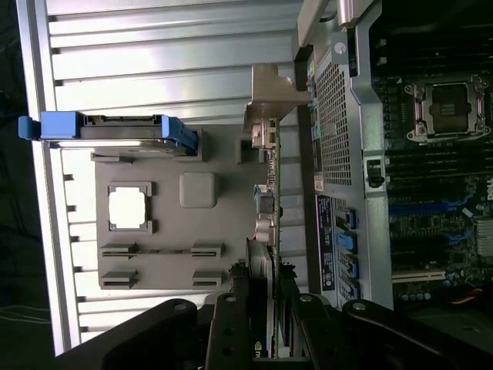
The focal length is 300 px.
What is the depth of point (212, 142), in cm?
37.9
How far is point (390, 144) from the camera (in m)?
0.363
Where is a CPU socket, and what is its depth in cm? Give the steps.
Location: (449, 105)
Edges: (414, 112), (484, 107)
Apparent size = sqrt((484 - 414)^2 + (112 - 107)^2) = 70 px
True size ≈ 8.5 cm
Depth = focal length * true size / apparent size = 300 * 8.5 / 70 = 36.4 cm
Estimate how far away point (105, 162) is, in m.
0.363
